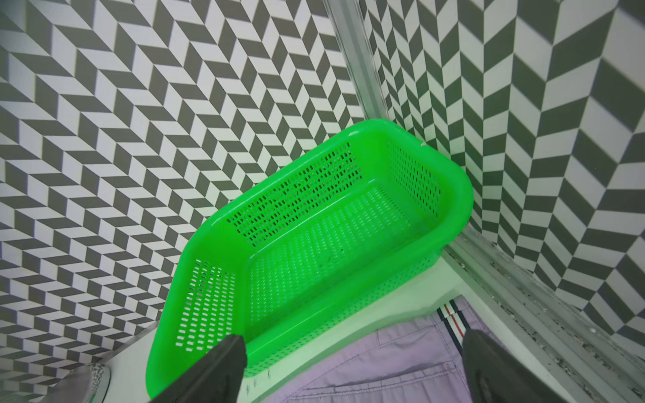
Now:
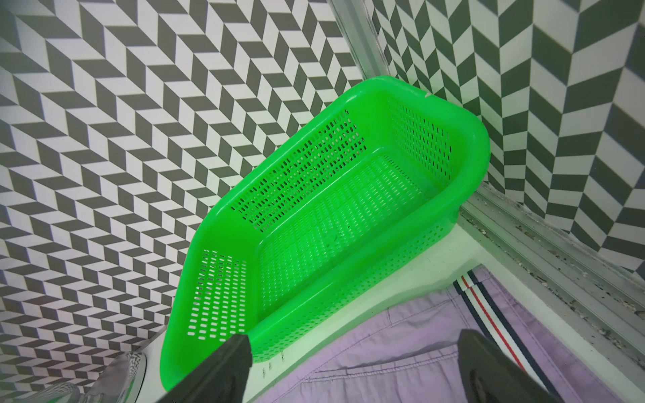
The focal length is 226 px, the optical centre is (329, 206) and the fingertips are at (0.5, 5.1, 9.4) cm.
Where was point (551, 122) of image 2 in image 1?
[520, 183]
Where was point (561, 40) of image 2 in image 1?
[528, 126]
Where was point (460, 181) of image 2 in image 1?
[448, 223]
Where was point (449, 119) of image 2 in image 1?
[440, 168]
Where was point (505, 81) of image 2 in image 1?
[486, 144]
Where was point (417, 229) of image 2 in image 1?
[410, 260]
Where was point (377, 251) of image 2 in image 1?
[374, 276]
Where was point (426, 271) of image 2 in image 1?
[412, 298]
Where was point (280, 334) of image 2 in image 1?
[273, 349]
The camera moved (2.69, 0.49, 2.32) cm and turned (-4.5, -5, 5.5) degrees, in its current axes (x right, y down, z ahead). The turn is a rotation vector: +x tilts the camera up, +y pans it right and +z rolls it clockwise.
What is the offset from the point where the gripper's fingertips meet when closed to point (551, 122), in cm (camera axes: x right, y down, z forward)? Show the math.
Match in image 1: (520, 183)
Lens distortion: small, but non-square pixels can throw off triangulation
Estimated depth: about 17.7 cm
Right of the camera: about 17.4 cm
Down from the camera: about -6.2 cm
From the fingertips = (right, down, depth) - fingertips = (17.4, -6.2, 17.7) - (0.5, 5.1, 9.4) = (16.9, -11.3, 8.3) cm
Between the fingers? no
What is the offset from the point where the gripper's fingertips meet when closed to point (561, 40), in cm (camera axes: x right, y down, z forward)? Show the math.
Match in image 1: (528, 126)
Lens distortion: small, but non-square pixels can throw off triangulation
Estimated depth: about 14.1 cm
Right of the camera: about 14.5 cm
Down from the camera: about -9.7 cm
From the fingertips = (right, down, depth) - fingertips = (14.5, -9.7, 14.1) - (0.5, 5.1, 9.4) = (14.0, -14.8, 4.7) cm
Between the fingers? no
